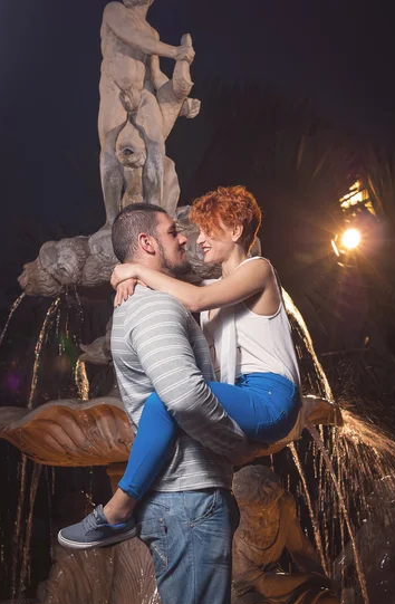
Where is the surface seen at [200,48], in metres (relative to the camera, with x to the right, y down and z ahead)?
(0.05, -4.42, 13.98)

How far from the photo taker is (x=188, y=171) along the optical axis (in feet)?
38.4

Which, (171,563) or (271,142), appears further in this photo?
(271,142)

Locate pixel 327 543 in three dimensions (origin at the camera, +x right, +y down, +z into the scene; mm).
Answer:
(1294, 2400, 7997)

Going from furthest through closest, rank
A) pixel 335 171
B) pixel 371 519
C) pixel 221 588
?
pixel 335 171
pixel 371 519
pixel 221 588

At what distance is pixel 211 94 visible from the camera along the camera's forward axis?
12285 mm

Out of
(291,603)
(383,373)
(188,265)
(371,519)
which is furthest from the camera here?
(383,373)

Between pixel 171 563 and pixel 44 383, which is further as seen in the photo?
pixel 44 383

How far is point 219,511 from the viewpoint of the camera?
1849 mm

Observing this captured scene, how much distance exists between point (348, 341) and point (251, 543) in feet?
18.9

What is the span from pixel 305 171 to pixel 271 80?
2.64 meters

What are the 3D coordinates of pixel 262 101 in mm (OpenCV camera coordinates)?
(984, -3028, 12088)

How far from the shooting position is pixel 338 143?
36.2 ft

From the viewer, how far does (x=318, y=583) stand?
3943 millimetres

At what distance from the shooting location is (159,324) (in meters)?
1.80

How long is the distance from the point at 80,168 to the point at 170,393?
1154 cm

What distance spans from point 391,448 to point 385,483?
0.33 m

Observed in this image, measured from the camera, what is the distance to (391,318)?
947 centimetres

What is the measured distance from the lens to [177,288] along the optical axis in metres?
2.01

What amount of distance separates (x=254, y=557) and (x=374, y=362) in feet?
17.6

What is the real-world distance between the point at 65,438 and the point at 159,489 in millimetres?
2171

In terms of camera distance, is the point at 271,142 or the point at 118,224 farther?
the point at 271,142

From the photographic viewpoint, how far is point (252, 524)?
405 centimetres
